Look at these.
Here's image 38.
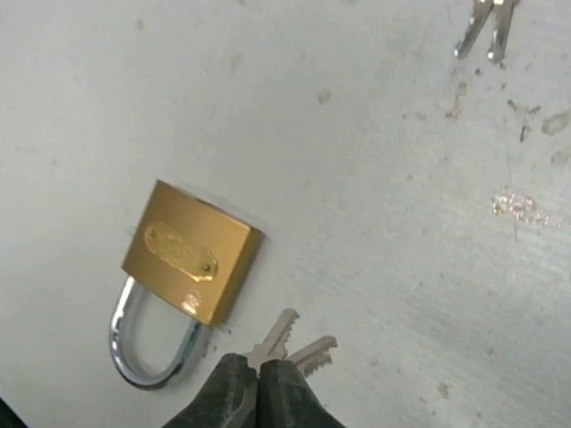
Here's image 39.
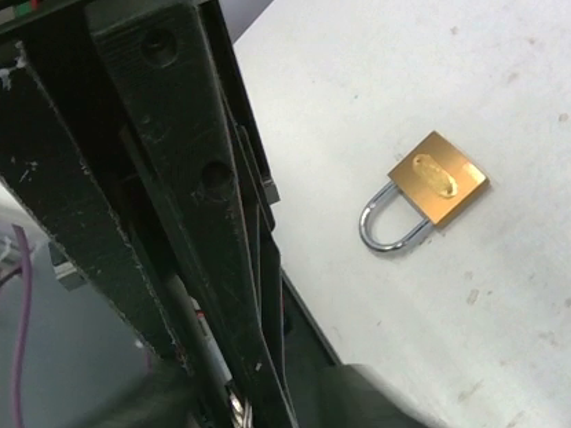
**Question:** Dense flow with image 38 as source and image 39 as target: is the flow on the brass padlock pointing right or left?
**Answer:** right

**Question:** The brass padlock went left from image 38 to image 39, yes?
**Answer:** no

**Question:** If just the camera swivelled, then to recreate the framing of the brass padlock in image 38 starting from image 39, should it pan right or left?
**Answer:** right

